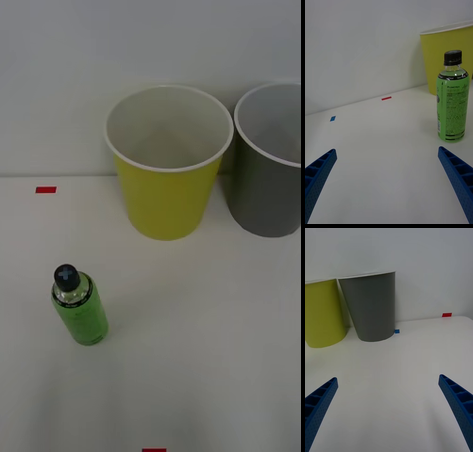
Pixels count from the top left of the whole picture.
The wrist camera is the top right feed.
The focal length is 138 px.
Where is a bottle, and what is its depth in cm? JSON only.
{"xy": [452, 98], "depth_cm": 27.0}
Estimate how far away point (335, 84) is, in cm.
60.7
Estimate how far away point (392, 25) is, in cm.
52.2
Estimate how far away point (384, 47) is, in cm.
55.7
